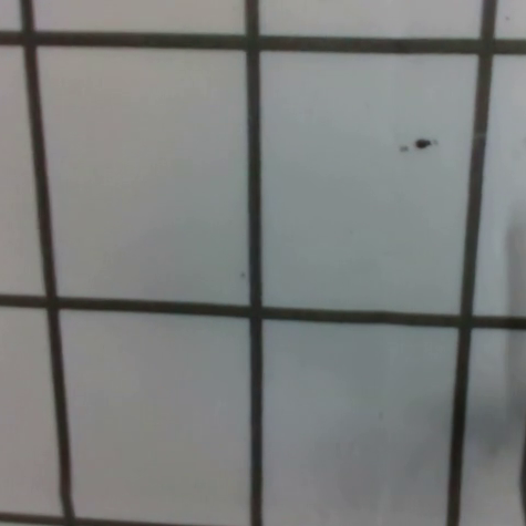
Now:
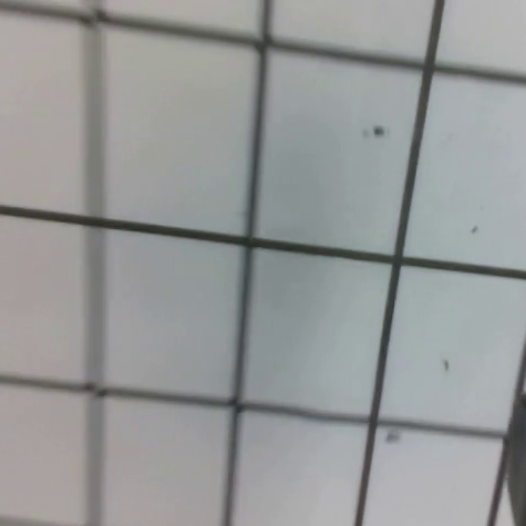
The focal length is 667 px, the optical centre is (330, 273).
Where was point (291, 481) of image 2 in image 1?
out of view
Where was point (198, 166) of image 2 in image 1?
[185, 215]
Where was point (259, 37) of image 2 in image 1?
[245, 34]
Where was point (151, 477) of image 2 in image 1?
out of view
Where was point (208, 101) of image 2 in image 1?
[188, 127]
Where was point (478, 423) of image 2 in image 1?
out of view
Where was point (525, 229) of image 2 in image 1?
out of view
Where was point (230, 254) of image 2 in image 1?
[240, 325]
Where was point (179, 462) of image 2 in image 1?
out of view
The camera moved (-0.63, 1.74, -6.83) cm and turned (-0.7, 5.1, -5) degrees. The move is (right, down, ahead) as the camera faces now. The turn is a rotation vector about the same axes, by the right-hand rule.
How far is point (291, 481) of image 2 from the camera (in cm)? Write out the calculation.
Match in image 1: out of view, so can't triangulate
Depth by eye ≈ 29.5 cm
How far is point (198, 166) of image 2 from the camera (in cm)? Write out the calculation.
Match in image 1: (185, 215)
Lens distortion: small
Corrected for the turn = (185, 215) rotated by (0.7, -5.1, 5) degrees = (127, 190)
Disparity in x = 127 - 198 = -71 px
Pixels from centre = 127 - 330 = -203 px
Depth = (focal length × move right - pixels from centre × move ahead) / disparity = (667 × (-0.63) - (-203) × (-6.83)) / (-71) = (-420.21 - 1386.49) / (-71) = -1806.7 / (-71) = 25.4 cm
